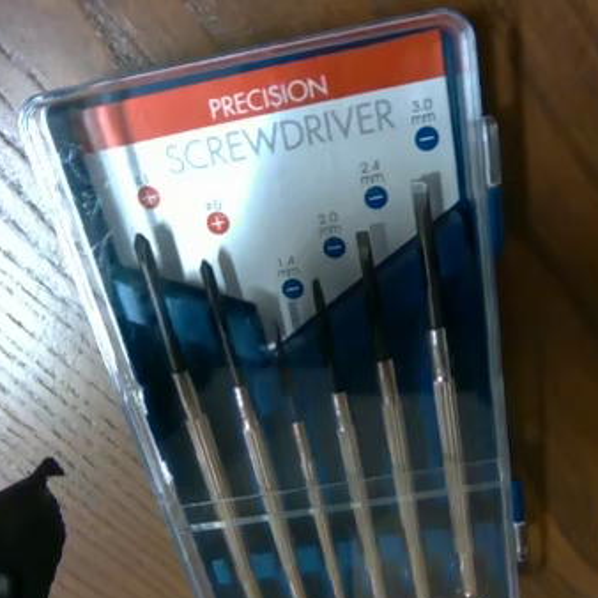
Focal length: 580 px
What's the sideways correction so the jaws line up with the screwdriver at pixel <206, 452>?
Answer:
2.7 centimetres left
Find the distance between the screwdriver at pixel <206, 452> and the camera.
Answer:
12.5 centimetres
